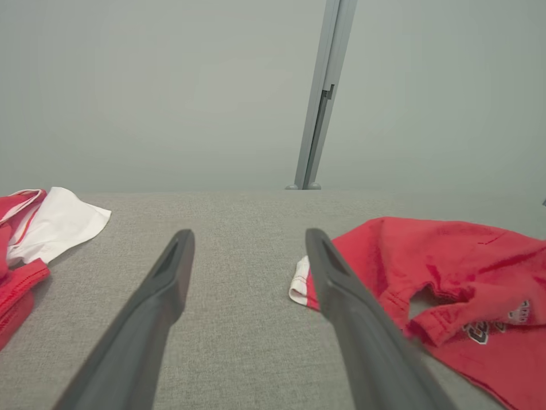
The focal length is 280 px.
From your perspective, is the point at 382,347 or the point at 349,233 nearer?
the point at 382,347

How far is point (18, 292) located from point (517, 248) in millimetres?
444

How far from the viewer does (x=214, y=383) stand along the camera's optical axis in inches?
7.27

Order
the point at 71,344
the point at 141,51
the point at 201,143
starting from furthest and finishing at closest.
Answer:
the point at 201,143 > the point at 141,51 > the point at 71,344

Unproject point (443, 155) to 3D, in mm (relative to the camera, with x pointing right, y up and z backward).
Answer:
(517, 148, -885)

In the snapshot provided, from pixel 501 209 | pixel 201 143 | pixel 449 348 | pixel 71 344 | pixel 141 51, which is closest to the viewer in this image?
pixel 71 344

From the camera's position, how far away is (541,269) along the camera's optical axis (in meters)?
0.269

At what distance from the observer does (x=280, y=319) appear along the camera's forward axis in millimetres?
235

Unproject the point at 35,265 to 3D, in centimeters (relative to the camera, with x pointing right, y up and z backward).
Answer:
(-20.7, -5.3, -22.8)

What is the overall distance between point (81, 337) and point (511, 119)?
1.145m

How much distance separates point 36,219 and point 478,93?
3.347 feet

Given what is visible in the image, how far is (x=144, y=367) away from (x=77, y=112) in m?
0.703

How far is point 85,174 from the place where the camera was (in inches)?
25.81

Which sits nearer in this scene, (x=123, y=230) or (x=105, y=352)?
(x=105, y=352)

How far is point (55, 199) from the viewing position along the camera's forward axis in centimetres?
31.3

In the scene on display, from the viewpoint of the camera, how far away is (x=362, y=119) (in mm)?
769

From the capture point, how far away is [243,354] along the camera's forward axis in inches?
8.07

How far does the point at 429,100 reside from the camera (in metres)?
0.783

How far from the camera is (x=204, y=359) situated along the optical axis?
0.197 metres

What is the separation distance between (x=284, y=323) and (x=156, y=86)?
22.77 inches

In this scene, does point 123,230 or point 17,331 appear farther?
point 123,230

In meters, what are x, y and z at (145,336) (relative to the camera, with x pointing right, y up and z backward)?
(-0.030, -0.031, -0.064)

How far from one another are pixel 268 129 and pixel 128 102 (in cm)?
32.5
